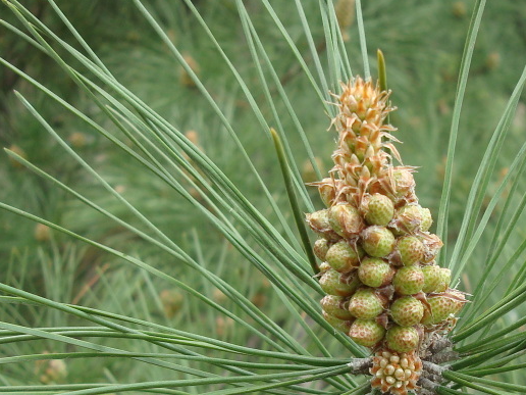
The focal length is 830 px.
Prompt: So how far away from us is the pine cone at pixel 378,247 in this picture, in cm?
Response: Around 17 centimeters.

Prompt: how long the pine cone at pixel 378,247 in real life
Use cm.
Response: Somewhere around 7 centimeters.

